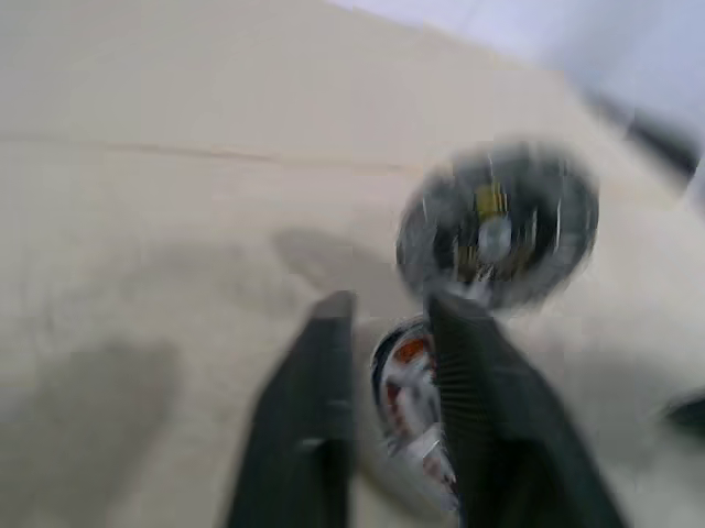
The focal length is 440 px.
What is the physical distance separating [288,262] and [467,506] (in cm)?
19.2

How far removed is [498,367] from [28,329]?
0.613ft

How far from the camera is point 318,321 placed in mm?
82

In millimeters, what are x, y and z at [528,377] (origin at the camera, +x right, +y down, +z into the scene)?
(27, 18, 68)

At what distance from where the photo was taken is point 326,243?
0.270 meters

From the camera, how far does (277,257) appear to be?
0.811 ft

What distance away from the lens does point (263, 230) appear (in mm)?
259

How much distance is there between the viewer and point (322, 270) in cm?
25.3

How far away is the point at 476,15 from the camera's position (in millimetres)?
782

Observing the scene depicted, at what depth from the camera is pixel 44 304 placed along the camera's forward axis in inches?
7.19

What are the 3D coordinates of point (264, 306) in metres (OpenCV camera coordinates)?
(-0.046, 0.021, 0.222)

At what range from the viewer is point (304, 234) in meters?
0.268

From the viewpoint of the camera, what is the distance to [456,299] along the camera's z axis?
93 mm

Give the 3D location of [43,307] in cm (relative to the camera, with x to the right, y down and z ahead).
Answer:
(-13.2, 1.8, 18.1)
